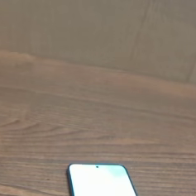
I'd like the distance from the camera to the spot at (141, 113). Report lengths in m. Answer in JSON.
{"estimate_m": 0.490}

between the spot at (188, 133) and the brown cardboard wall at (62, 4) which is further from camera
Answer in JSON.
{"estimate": "brown cardboard wall at (62, 4)"}

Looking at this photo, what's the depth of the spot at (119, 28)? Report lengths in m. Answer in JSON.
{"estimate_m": 0.591}

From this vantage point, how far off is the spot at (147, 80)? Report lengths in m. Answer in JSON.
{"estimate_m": 0.618}

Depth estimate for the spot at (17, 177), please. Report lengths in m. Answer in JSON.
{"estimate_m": 0.299}

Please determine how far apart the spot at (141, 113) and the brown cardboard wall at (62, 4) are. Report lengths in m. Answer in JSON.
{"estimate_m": 0.276}

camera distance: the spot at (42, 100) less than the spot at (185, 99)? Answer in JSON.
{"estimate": true}

